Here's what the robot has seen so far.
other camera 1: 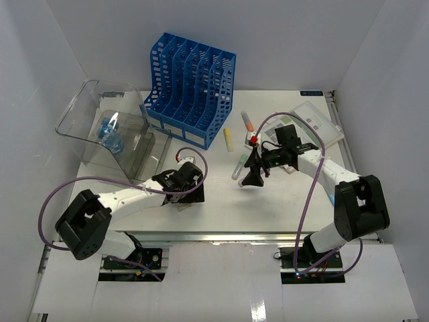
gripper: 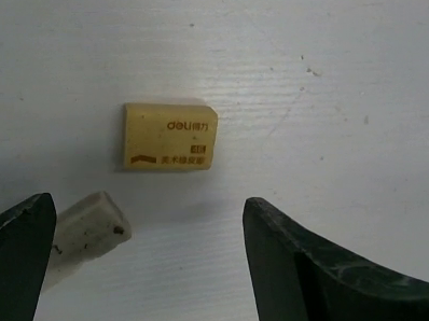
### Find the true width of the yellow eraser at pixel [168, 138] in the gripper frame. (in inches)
1.3 in

